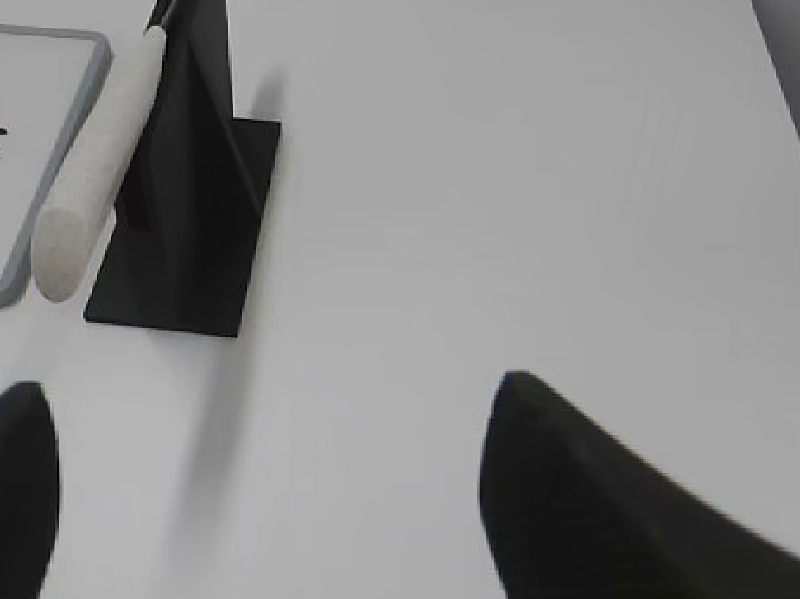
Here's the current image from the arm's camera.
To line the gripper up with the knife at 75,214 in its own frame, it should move 0.062 metres to the left and 0.024 metres down.
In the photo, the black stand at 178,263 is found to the left of the gripper.
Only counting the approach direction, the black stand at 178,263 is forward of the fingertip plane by 0.265 metres.
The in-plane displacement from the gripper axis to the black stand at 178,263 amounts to 0.041 metres to the left and 0.089 metres down.
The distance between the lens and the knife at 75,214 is 0.275 metres.
